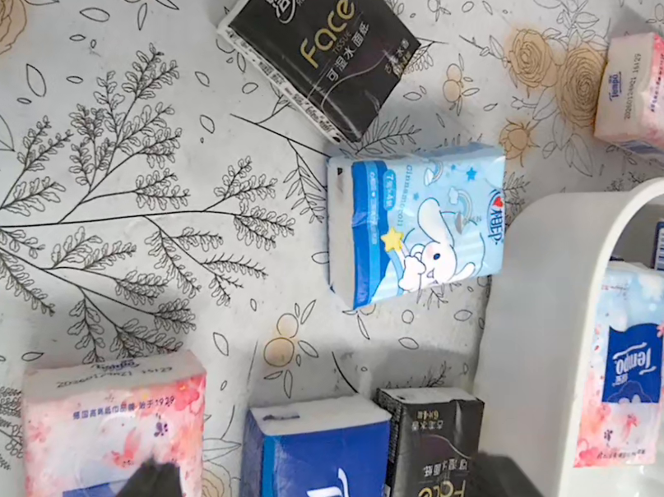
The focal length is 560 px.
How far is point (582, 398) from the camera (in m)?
0.201
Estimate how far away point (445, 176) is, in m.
0.213
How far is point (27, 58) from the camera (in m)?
0.174
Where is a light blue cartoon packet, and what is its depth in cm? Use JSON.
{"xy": [419, 208], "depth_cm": 21.0}
